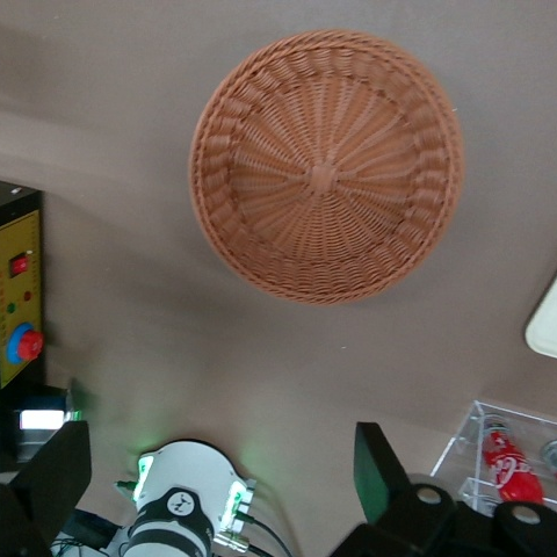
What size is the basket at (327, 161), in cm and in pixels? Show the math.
Real span: about 28.8 cm
Edge pixels: (244, 276), (409, 56)
Apparent span = sqrt((409 - 244)^2 + (276 - 56)^2) = 275 px
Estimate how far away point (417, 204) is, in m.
0.52
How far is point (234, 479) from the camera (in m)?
0.73
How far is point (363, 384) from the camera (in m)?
0.66
